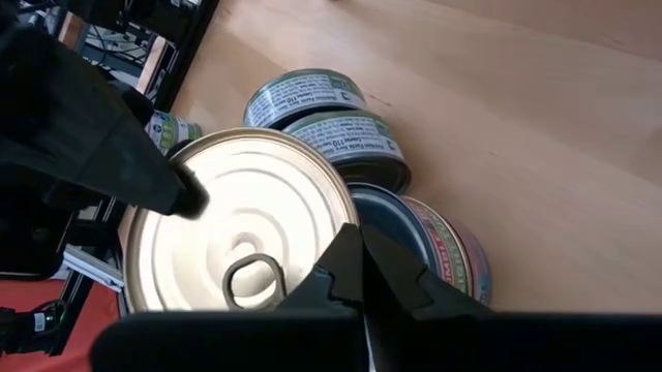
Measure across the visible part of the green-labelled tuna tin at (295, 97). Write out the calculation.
Actual span: about 7.1 cm
Edge pixels: (245, 111), (354, 83)
Span in the image = sqrt((354 - 245)^2 + (111 - 83)^2) = 113 px
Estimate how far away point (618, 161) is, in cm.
15.1
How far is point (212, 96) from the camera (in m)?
0.41
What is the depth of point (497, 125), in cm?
18.8
